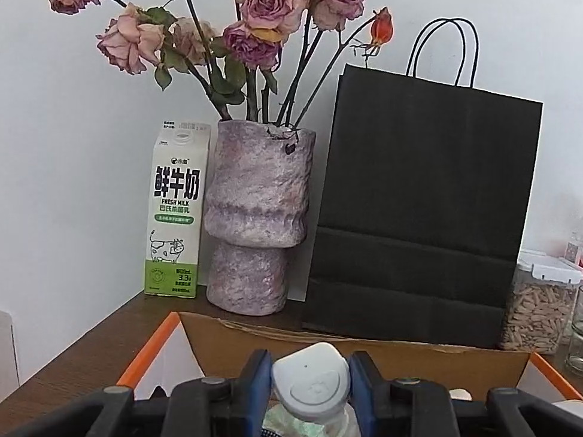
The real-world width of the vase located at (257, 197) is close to 12.7 cm.
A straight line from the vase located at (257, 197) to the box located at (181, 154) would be 12.2 cm long.
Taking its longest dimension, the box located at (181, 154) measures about 23.2 cm.
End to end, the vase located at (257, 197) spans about 23.8 cm.
